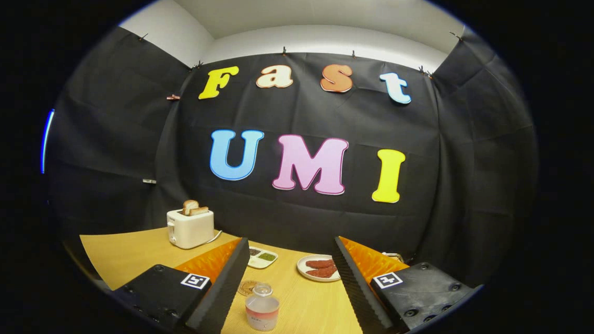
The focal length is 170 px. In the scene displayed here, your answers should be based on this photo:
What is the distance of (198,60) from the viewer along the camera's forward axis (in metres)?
1.167

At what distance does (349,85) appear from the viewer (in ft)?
2.884

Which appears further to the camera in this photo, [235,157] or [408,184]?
[235,157]

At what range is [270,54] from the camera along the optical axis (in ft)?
3.324

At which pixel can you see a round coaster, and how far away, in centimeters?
(246, 288), 32.9 centimeters

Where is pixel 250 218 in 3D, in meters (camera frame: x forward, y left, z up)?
(0.805, 0.233, -0.300)

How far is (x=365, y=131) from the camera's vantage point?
80.8 cm

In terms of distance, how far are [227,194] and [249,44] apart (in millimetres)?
1512

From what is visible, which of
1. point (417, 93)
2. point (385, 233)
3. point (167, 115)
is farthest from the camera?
point (167, 115)

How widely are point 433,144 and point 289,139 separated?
0.820 metres

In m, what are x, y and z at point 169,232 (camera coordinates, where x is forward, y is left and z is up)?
(0.490, 0.507, -0.296)

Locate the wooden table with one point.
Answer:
(128, 252)

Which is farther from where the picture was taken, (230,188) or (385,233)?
(230,188)

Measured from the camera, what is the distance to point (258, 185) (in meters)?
0.828

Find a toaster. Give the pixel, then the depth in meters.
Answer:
(190, 227), 0.525 meters

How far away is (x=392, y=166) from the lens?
29.75 inches

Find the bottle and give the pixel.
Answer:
(262, 307)

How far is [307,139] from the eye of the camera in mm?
836

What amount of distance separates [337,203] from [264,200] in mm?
350

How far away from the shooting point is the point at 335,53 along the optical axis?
99.8 cm

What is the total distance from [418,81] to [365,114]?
610 millimetres
